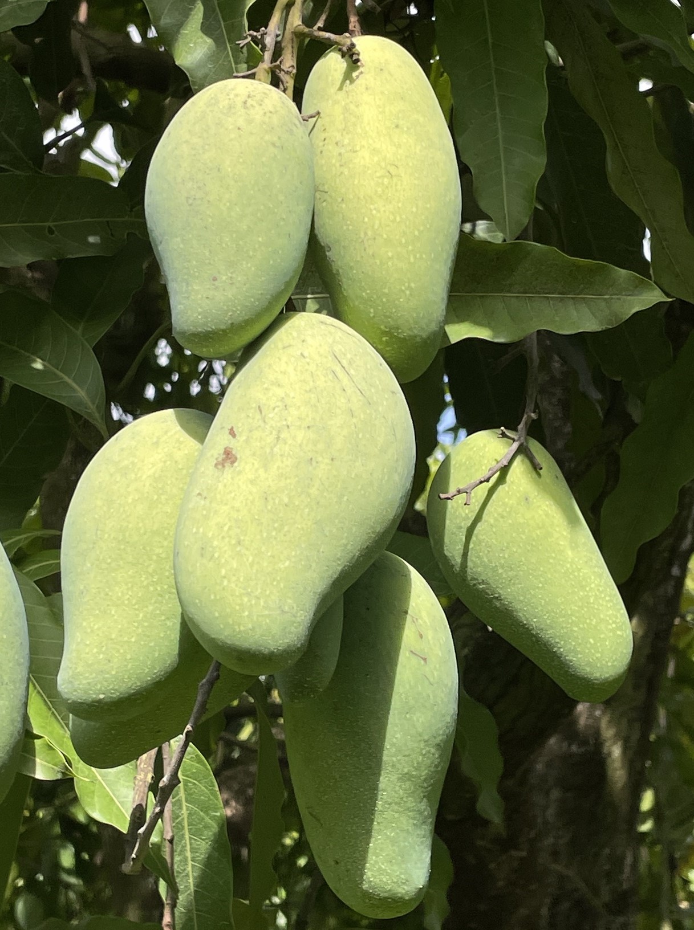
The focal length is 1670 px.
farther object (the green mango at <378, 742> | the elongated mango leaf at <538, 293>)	The elongated mango leaf
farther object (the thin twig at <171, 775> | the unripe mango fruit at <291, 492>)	The thin twig
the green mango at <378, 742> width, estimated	6.0cm
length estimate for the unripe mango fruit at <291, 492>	11.6cm
